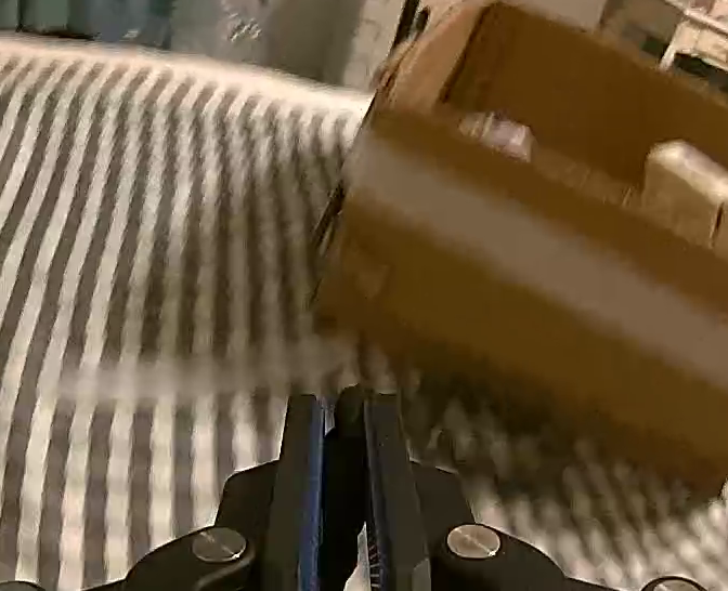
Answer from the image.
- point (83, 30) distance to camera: 1986 mm
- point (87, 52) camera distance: 515 mm
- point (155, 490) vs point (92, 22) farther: Point (92, 22)
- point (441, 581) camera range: 75 mm
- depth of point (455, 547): 77 mm
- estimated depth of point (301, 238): 428 mm
